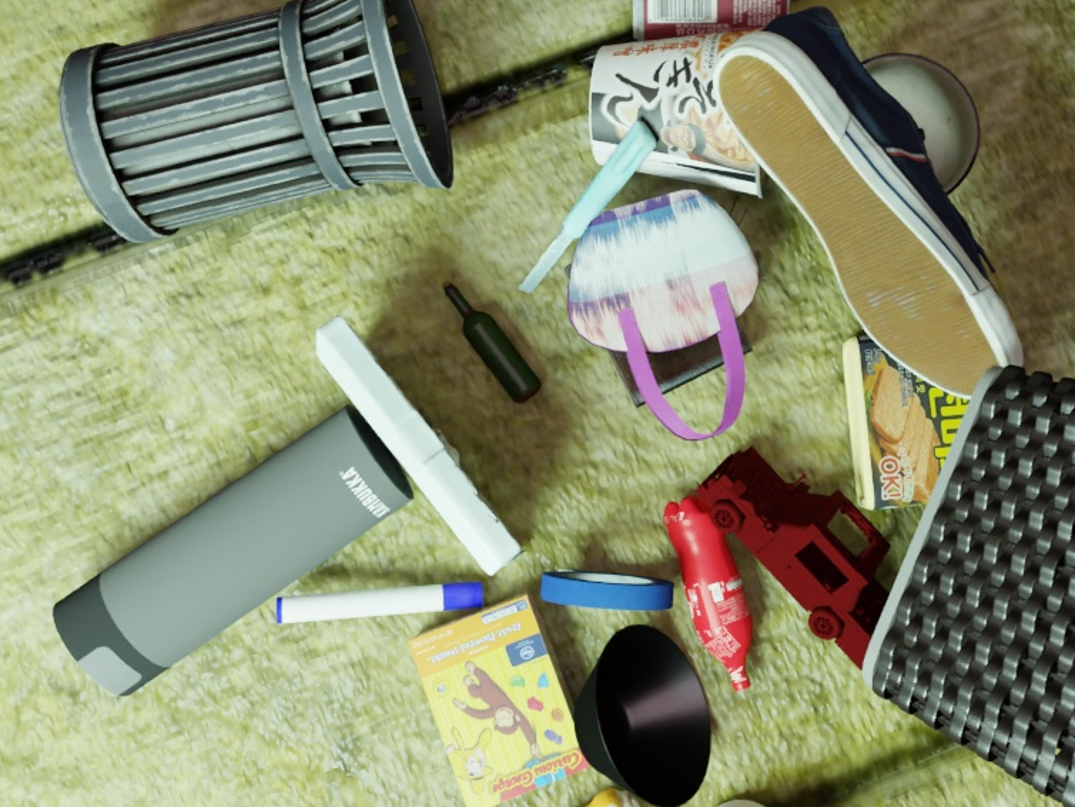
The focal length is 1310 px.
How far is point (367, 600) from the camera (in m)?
0.919
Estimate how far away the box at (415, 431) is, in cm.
89.9
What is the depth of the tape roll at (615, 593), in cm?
91.3
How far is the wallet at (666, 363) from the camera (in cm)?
96.9
